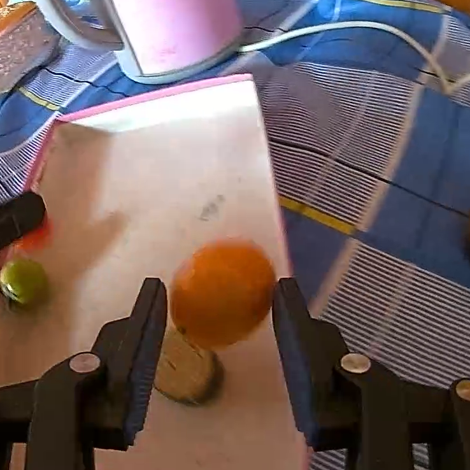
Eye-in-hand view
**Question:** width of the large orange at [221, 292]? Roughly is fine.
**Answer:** 36 mm

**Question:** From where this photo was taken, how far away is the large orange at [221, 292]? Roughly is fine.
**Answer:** 113 mm

